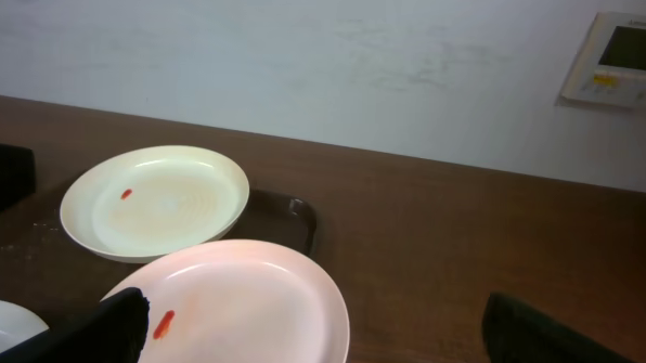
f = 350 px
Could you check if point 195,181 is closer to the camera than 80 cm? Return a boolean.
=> true
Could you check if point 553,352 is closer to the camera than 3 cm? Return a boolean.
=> false
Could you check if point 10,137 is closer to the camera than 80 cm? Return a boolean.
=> true
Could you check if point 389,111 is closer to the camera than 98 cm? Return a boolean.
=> true
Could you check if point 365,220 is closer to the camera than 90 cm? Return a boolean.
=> true
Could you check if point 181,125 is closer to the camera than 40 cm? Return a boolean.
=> false
